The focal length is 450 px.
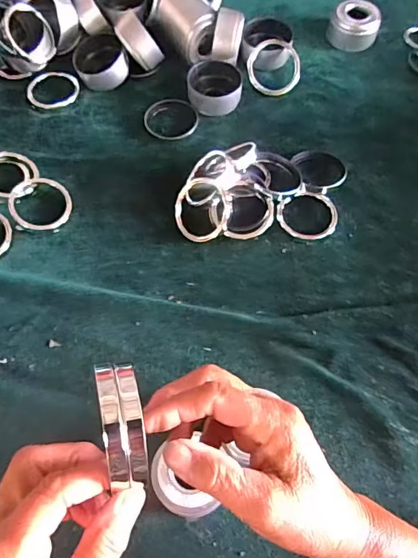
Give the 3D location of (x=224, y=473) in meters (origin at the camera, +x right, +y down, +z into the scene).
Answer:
(0.008, 0.098, 0.215)

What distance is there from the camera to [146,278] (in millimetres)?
488

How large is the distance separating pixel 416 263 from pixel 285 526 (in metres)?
0.369

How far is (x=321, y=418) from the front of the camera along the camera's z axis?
0.415 m

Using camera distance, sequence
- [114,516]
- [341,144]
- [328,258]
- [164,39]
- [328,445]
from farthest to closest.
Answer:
[164,39] > [341,144] > [328,258] > [328,445] > [114,516]

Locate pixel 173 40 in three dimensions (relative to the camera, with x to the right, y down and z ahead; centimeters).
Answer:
(-4.8, -30.7, 62.7)

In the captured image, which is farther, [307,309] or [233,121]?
[233,121]

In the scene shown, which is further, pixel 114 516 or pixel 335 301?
pixel 335 301

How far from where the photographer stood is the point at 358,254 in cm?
50.9

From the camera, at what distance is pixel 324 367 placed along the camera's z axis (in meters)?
0.437

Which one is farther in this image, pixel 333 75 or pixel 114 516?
pixel 333 75

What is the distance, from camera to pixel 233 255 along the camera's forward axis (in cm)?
50.3

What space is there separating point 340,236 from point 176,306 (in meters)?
0.204

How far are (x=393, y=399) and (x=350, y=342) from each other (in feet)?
0.220

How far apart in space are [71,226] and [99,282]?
0.083 metres

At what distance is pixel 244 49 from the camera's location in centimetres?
63.5

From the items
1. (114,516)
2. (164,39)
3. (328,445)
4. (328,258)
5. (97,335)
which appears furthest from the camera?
(164,39)

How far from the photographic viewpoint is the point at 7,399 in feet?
1.348

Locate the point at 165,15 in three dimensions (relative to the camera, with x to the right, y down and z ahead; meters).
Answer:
(-0.058, -0.339, 0.628)

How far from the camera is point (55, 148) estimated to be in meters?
0.576

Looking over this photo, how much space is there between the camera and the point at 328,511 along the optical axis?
0.735 ft

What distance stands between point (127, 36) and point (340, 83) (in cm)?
28.5

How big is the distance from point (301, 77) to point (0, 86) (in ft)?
1.322
